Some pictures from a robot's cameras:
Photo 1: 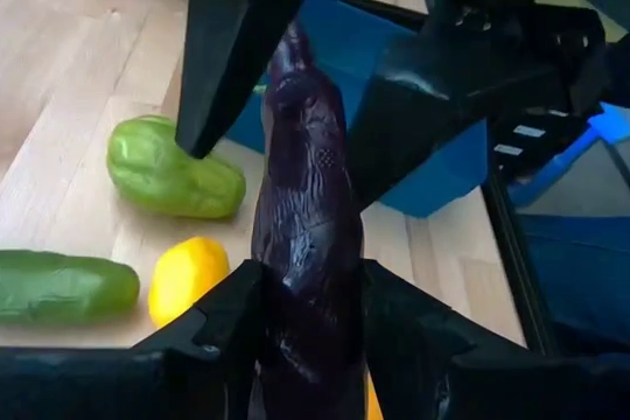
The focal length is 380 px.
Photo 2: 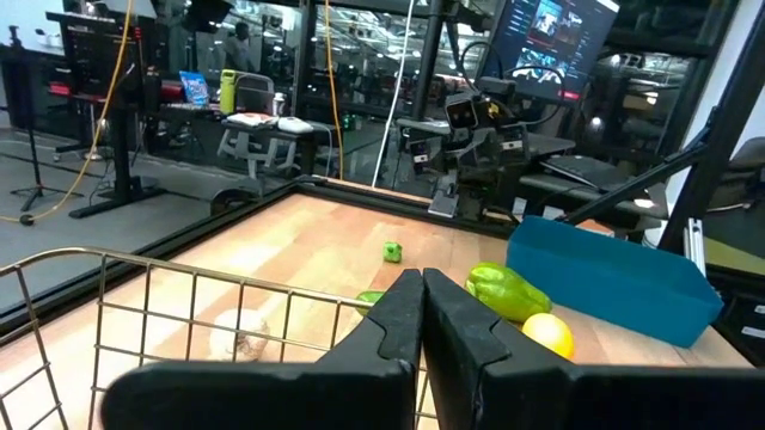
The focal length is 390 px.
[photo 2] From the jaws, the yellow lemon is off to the right as seen in the photo.
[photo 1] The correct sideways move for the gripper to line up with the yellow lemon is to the left.
